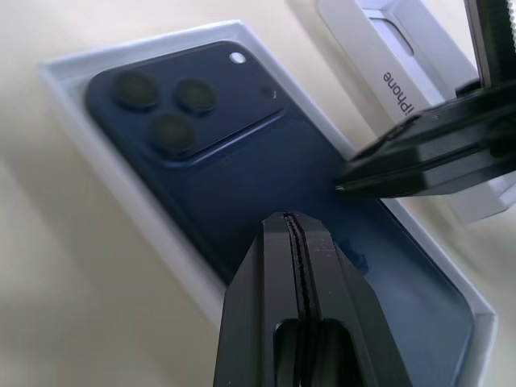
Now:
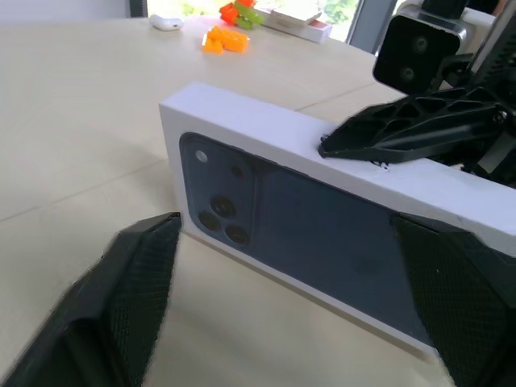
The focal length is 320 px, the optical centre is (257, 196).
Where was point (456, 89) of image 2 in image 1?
moved
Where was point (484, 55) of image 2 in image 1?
out of view
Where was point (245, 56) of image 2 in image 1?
out of view
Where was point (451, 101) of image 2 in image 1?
moved
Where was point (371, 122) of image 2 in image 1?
moved
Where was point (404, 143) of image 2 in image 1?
moved
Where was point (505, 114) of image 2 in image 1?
out of view
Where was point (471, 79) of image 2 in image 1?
moved
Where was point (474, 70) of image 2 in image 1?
out of view
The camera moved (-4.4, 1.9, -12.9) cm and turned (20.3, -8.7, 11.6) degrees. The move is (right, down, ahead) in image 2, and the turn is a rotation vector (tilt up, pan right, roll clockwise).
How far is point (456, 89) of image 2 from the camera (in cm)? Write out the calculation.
In image 1: it moved, so can't triangulate
Depth by eye ~ 12.8 cm
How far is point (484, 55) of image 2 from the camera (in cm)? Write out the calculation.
In image 1: out of view, so can't triangulate
Depth by eye ~ 13.2 cm
